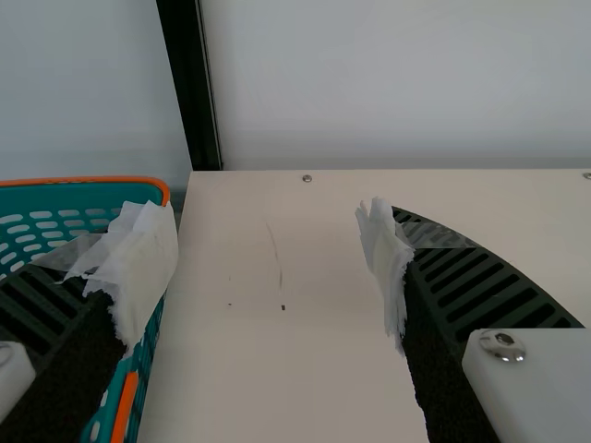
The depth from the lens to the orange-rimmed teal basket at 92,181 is 453 mm.
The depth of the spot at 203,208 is 488 mm.
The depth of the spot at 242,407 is 330 mm.
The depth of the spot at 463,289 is 81 mm.
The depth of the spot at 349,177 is 539 mm.
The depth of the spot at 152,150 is 571 mm.
